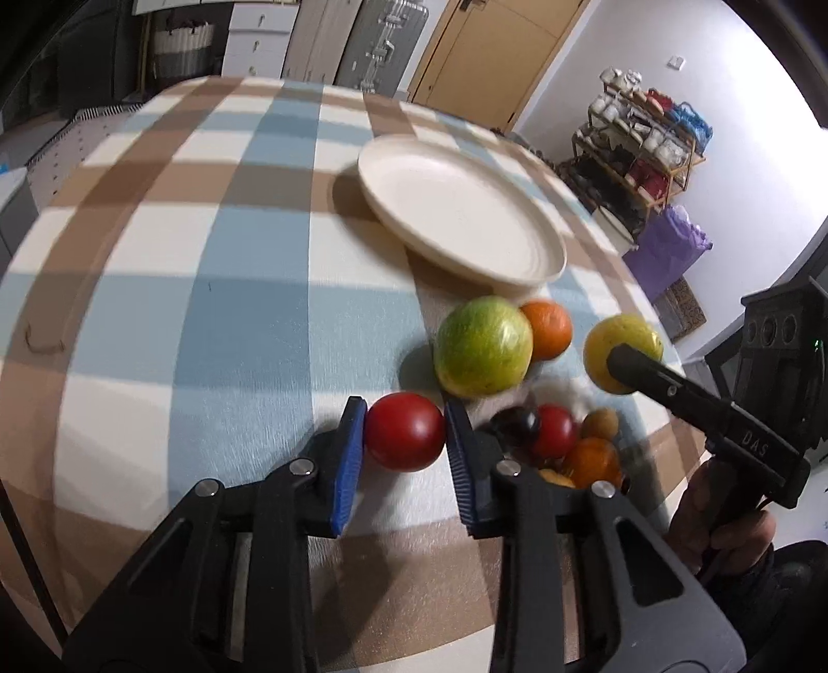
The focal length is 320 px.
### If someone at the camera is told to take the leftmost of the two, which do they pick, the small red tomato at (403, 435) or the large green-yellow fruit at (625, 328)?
the small red tomato

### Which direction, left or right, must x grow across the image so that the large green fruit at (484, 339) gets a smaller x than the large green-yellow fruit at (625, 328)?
right

